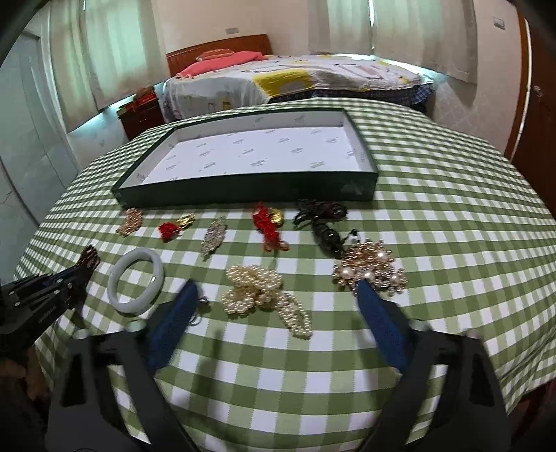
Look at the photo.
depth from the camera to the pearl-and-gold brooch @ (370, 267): 0.146m
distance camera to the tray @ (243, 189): 0.211m
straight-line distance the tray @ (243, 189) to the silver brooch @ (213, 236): 0.056m
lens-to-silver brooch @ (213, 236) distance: 0.189m
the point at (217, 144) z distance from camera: 0.342m
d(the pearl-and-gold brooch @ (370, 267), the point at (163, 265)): 0.178m
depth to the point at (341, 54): 1.464m
